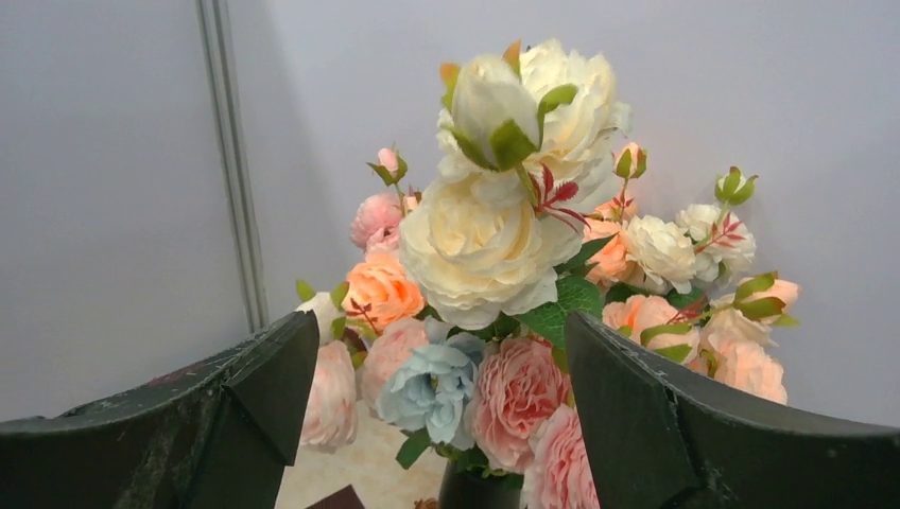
Which is closer to the gripper's jaws: the black vase @ (467,483), or the large cream-white flower @ (482,249)?
Pretty sure it's the large cream-white flower.
Tell me the sideways distance I'd have to cover to line up with the cream-white bloom @ (657,243). Measure in mm. No need to be exact.
165 millimeters to the right to line up with the cream-white bloom @ (657,243).
From the tips of the fingers, how far forward along the approach axis is the cream-white bloom @ (657,243)? Measure in mm. No need to be exact.
Roughly 157 millimeters.
